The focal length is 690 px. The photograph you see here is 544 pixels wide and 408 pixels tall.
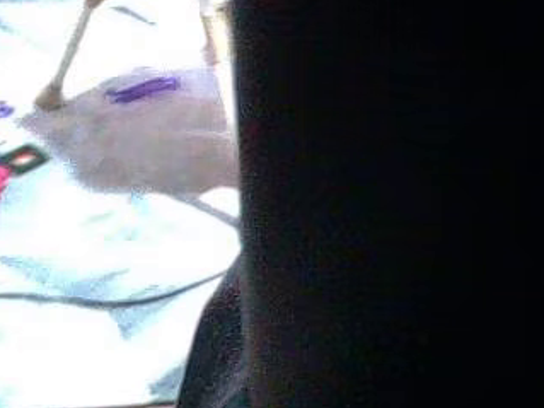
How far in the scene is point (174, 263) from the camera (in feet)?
4.04

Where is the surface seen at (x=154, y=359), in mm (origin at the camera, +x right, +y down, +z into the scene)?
(-173, 228, 1082)

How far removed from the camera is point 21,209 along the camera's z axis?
1.33 meters

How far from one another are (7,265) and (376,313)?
124.9cm

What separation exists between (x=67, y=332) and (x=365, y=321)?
3.664ft

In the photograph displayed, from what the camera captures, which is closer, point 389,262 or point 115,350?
point 389,262

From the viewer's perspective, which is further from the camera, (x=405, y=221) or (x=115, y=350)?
(x=115, y=350)

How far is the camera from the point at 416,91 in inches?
2.14

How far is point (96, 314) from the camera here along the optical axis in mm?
1146

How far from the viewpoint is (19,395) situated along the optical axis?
3.399 ft

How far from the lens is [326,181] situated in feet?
0.20

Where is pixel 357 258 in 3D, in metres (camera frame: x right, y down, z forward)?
(0.008, 0.005, 0.064)

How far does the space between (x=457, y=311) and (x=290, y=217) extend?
0.02 metres

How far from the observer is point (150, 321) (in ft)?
3.72

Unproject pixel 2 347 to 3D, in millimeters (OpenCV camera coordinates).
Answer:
(-400, 210, 1098)

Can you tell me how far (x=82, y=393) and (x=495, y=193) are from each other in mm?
1055

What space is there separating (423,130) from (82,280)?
1.20 m

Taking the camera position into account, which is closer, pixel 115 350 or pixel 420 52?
pixel 420 52

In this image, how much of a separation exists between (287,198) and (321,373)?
18mm

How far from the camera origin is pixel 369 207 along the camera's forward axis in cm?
6.0

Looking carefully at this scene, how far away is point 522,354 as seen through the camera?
0.212ft
